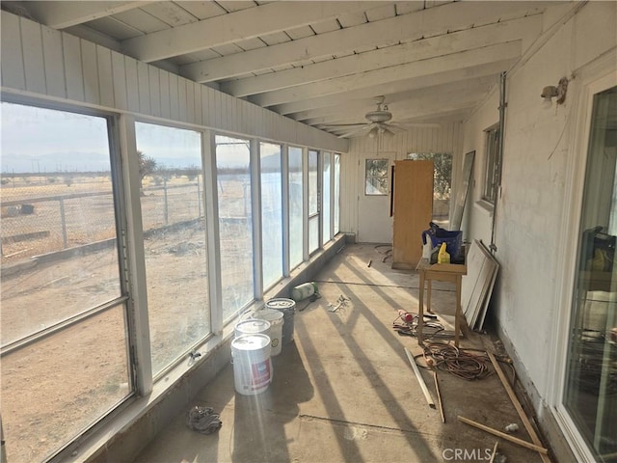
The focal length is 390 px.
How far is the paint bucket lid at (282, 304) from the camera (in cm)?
399.8
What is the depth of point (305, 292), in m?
5.254
